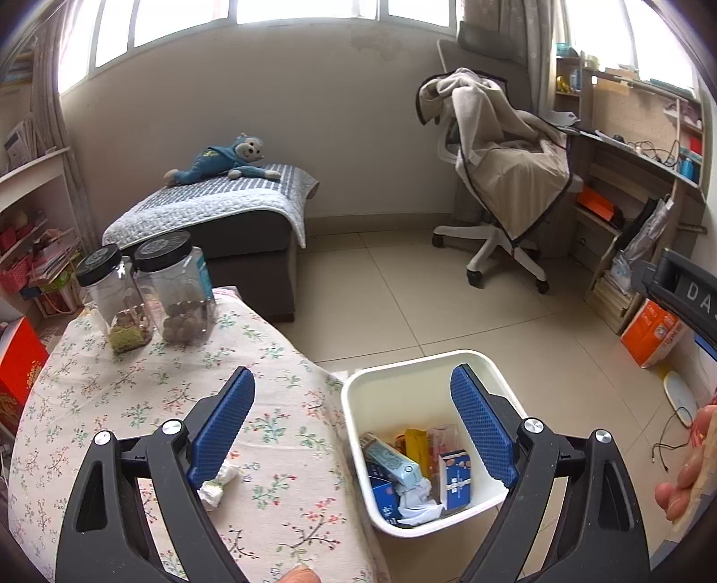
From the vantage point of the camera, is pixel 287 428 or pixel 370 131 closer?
pixel 287 428

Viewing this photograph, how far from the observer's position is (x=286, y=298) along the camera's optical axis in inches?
29.12

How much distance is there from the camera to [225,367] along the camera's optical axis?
352 mm

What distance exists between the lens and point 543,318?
826 mm

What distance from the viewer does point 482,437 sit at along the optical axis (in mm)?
79

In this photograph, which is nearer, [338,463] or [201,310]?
[338,463]

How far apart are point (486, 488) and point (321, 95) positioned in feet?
4.353

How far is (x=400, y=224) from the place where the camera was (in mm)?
1342

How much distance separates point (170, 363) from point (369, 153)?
1.126m

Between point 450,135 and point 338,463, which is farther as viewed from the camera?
point 450,135

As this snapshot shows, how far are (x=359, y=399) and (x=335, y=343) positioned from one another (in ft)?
1.305

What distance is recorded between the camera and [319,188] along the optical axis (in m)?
1.166

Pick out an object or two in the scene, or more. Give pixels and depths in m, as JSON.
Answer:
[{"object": "floral tablecloth", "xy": [134, 404], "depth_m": 0.278}, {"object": "white trash bin", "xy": [394, 386], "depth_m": 0.372}, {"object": "plush monkey", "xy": [224, 158], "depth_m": 0.764}, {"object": "blanket", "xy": [497, 179], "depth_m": 0.680}]

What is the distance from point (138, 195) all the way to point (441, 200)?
1511 millimetres

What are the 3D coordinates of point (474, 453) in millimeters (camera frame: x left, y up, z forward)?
(-205, -264, 382)

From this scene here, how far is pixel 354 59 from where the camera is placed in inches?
32.95

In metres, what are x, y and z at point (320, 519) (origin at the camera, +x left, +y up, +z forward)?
(0.031, -0.213, 0.201)

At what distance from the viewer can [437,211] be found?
53.31 inches
